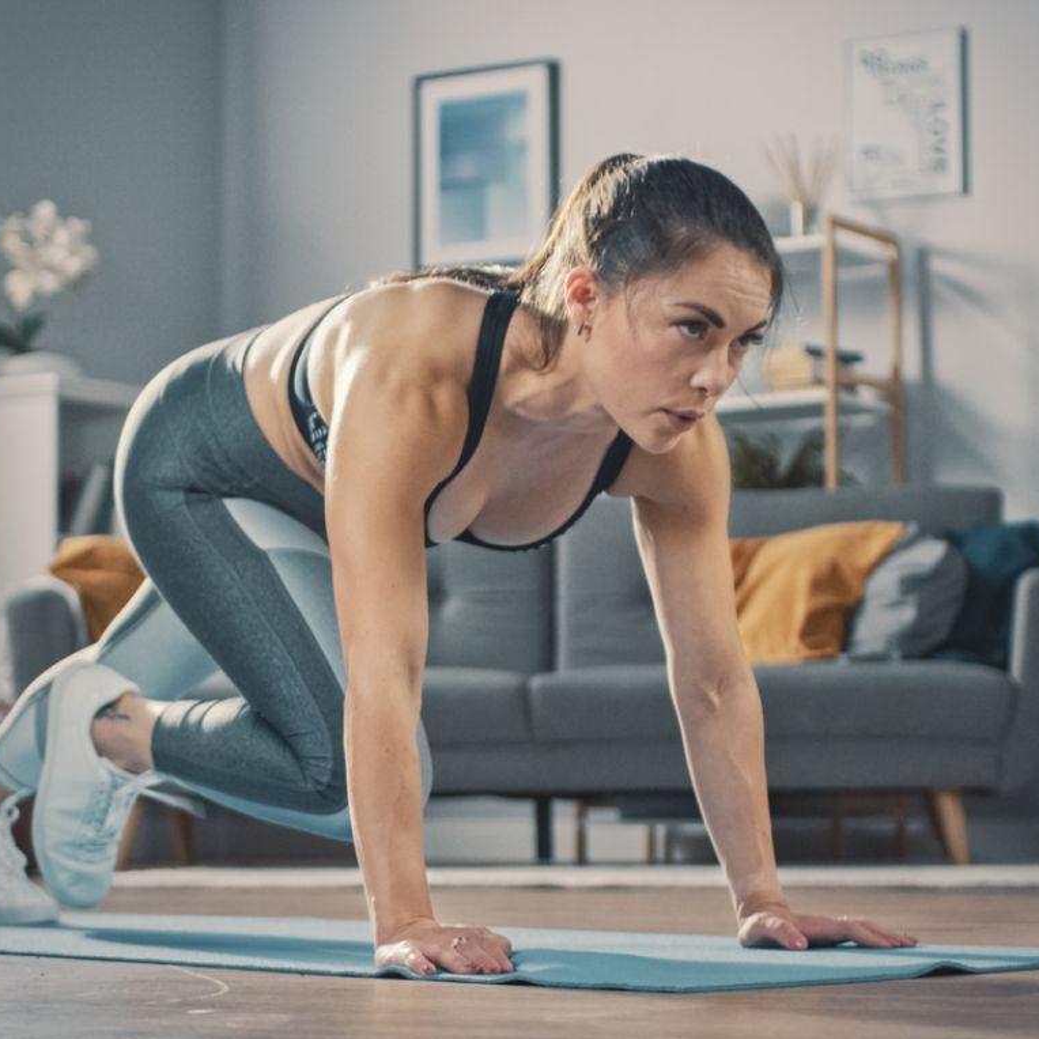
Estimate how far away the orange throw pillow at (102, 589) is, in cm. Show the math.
Opposite edges: (65, 537), (113, 621)
Actual size ≈ 21.5 cm
Size in pixels = √((113 − 65)² + (621 − 537)²) = 97 px
Focal length ≈ 2110 px
Depth = focal length × actual size / size in pixels = 2110 × 21.5 / 97 = 467.7 cm
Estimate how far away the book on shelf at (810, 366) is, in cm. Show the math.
Opposite edges: (762, 372), (864, 357)
Actual size ≈ 26.0 cm
Size in pixels = √((864 − 762)² + (372 − 357)²) = 103 px
Depth = focal length × actual size / size in pixels = 2110 × 26.0 / 103 = 532.6 cm
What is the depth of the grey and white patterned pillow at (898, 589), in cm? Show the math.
Opposite edges: (911, 535), (910, 659)
Actual size ≈ 25.7 cm
Size in pixels = √((911 − 910)² + (659 − 535)²) = 124 px
Depth = focal length × actual size / size in pixels = 2110 × 25.7 / 124 = 437.3 cm
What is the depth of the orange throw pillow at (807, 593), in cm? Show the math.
Opposite edges: (730, 542), (901, 542)
Actual size ≈ 36.3 cm
Size in pixels = 901 − 730 = 171 px
Depth = focal length × actual size / size in pixels = 2110 × 36.3 / 171 = 447.9 cm
